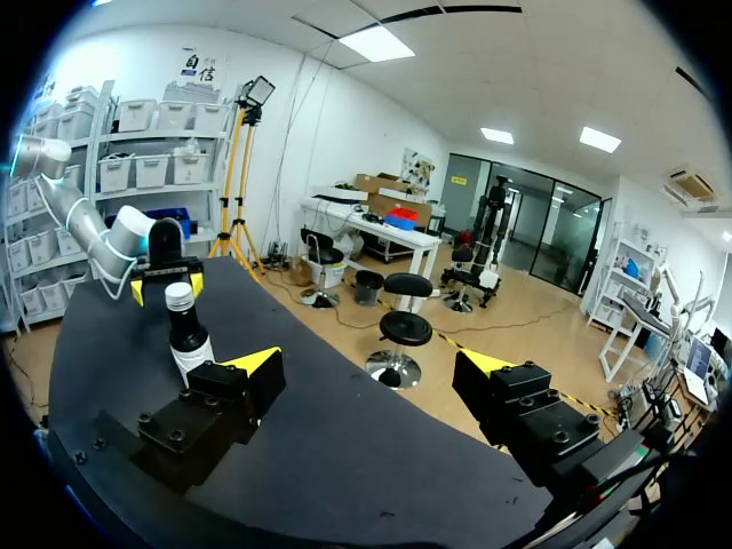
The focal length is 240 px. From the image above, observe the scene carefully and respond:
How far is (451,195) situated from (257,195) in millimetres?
4435

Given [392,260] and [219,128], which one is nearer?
[219,128]

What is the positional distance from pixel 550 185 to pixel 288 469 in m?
5.61

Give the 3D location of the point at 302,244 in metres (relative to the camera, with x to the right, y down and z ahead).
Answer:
(-0.883, -0.347, 2.980)

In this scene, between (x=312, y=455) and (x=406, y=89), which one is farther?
(x=406, y=89)

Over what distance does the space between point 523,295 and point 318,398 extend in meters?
3.77

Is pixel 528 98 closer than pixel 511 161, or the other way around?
pixel 528 98

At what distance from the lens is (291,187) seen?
255.6 centimetres

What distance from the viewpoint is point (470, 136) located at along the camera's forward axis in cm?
404.2

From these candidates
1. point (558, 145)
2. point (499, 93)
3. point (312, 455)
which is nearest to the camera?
point (312, 455)

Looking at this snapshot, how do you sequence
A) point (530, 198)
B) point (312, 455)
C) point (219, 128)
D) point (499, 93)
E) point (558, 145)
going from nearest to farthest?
point (312, 455) < point (219, 128) < point (499, 93) < point (558, 145) < point (530, 198)

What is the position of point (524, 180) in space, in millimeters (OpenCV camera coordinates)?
(3255, -1946, 4136)

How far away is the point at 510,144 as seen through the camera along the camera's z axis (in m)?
3.55

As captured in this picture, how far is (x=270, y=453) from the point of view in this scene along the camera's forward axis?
0.24 meters

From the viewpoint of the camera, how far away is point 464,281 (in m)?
2.48

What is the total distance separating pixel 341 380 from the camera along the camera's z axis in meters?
0.41

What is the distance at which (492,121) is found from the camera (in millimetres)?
2914

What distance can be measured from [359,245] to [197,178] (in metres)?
2.22

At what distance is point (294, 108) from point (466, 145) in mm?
4161

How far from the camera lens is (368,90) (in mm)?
2762

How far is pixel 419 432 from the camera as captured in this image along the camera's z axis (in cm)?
31.6

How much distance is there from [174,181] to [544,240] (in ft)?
19.13

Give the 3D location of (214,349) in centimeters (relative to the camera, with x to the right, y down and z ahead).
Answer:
(-31.4, 15.6, 38.9)
